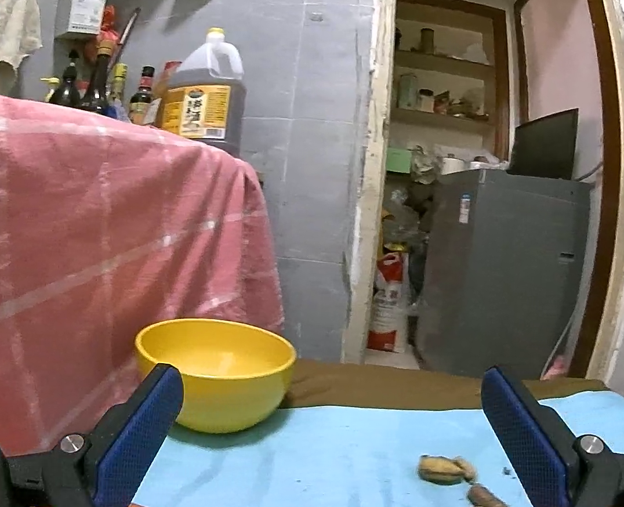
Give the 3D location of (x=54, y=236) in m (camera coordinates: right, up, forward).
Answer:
(-0.168, 0.012, 0.187)

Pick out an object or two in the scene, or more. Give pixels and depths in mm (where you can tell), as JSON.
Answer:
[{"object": "grey fridge", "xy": [500, 273], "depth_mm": 1062}, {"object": "pink checked cloth", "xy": [36, 251], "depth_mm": 171}, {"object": "doorway", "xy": [489, 163]}, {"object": "yellow bowl", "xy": [216, 372]}, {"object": "oil jug", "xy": [205, 94], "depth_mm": 517}]

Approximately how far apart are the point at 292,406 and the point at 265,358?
0.179ft

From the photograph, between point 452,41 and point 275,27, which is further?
point 452,41

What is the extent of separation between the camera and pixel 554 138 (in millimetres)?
1116

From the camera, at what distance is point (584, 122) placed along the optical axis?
3.348 ft

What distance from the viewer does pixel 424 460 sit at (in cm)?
22.8

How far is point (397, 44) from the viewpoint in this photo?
1.843 m

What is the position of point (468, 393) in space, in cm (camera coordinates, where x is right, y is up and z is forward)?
(16.0, -14.4, 32.0)

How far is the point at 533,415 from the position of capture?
7.1cm

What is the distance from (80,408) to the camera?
0.220 meters

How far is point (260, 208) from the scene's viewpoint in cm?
59.0

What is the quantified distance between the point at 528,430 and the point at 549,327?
1290 millimetres

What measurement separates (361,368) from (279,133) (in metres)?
0.528

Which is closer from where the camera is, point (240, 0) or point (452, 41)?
point (240, 0)

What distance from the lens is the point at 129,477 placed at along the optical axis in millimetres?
66

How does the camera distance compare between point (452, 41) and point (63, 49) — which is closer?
point (63, 49)

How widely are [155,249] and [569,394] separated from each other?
1.494ft
